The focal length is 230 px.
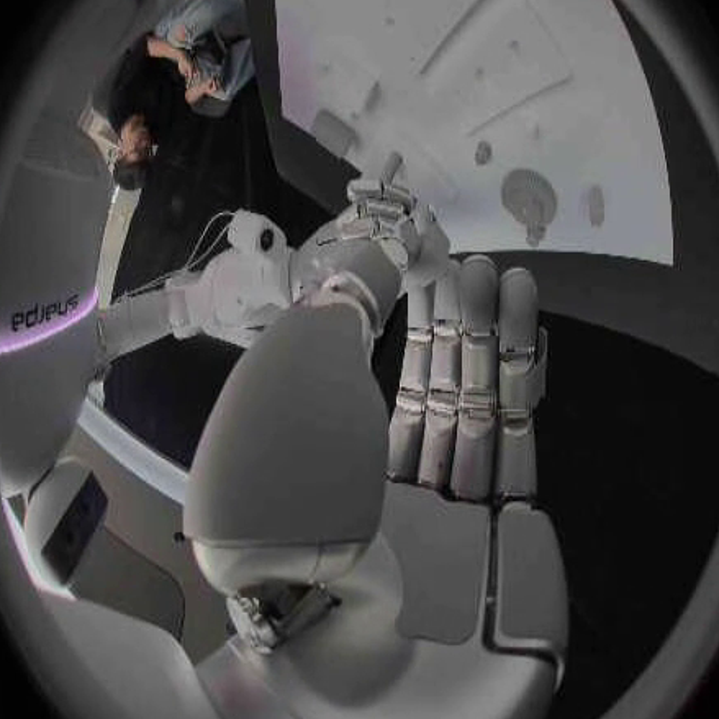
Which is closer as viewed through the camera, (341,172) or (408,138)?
(408,138)

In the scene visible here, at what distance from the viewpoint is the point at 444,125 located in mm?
166

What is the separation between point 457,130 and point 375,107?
10.1 cm

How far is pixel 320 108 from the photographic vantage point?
233 millimetres

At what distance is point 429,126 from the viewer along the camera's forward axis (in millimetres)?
180

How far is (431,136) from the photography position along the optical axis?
0.624ft

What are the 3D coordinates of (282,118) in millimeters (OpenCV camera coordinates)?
(-143, -345, 294)

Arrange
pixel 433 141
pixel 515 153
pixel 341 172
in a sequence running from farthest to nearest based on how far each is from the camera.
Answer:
pixel 341 172 → pixel 433 141 → pixel 515 153

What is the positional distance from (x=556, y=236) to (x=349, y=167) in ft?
1.154

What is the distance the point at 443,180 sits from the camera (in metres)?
0.243

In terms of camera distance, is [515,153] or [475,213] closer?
[515,153]

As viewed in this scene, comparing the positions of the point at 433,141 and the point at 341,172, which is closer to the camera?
the point at 433,141

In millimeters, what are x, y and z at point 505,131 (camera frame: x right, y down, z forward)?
(129, -164, 130)

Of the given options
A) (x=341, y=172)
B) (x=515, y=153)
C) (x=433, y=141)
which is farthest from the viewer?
(x=341, y=172)

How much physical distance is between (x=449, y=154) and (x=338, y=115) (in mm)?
158

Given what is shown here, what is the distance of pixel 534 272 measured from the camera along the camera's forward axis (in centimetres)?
28.3

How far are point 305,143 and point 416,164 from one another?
0.248 metres

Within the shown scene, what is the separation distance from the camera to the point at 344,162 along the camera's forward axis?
1.138 feet

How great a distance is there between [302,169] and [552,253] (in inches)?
21.57

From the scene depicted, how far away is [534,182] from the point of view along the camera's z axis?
14.6 cm

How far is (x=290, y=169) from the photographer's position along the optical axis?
1.641 ft

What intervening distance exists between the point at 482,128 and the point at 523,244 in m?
0.162

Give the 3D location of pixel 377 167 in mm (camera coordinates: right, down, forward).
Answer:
(26, -243, 299)
